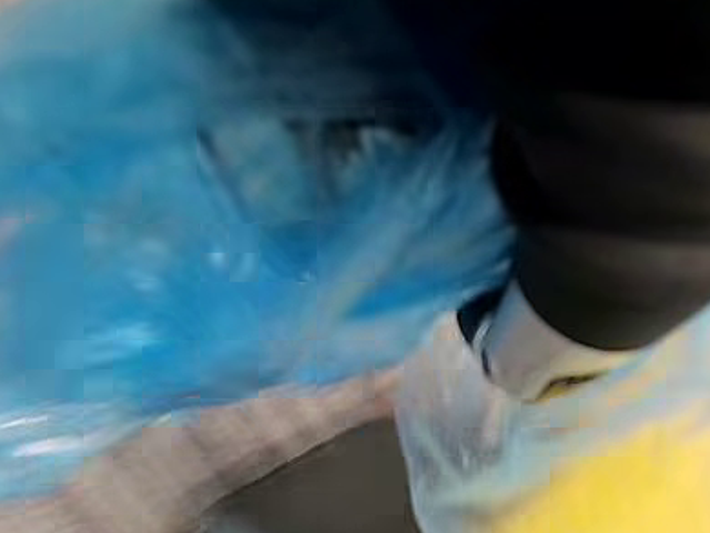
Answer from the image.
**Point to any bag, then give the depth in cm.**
<124, 277>, 9.8 cm

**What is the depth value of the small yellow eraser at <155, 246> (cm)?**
Not in the image.

